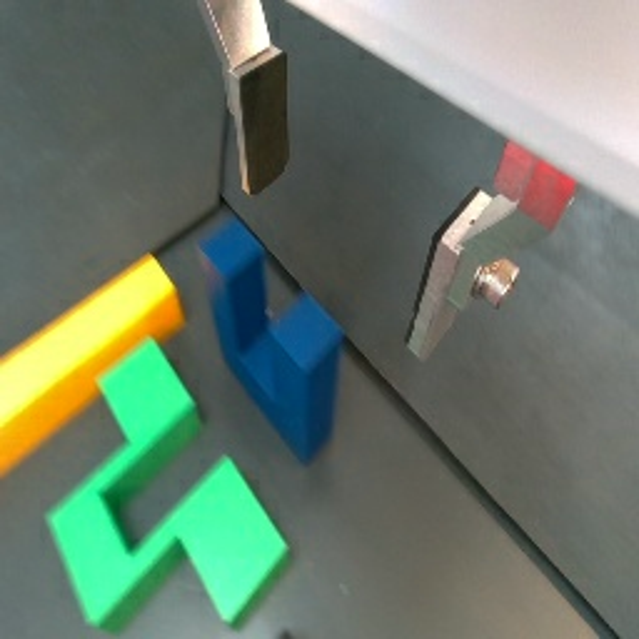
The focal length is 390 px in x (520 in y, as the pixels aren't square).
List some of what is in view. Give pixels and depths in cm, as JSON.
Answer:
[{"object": "green block", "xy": [233, 540], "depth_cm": 23.7}, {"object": "yellow bar", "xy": [81, 360], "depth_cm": 28.7}]

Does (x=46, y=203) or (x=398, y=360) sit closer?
(x=398, y=360)

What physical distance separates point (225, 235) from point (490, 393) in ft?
0.656

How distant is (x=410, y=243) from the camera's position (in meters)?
0.307

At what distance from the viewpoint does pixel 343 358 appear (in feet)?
1.100

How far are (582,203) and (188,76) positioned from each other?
35.4 centimetres

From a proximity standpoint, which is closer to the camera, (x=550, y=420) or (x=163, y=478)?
(x=550, y=420)

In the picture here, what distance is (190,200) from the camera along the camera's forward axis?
398 millimetres

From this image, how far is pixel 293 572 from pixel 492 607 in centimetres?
12.9

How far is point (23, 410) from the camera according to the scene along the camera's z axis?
0.271 metres

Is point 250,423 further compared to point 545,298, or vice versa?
point 250,423

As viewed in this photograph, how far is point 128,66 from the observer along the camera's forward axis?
14.17 inches

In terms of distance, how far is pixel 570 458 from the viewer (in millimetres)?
249

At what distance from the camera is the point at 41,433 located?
0.956 ft

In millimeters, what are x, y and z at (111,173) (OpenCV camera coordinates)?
(-185, -103, 357)

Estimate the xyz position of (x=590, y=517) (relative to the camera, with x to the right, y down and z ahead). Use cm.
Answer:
(17.5, 9.2, 24.3)

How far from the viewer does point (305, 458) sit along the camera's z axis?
0.281m

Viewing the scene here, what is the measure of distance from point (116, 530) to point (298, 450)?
122mm
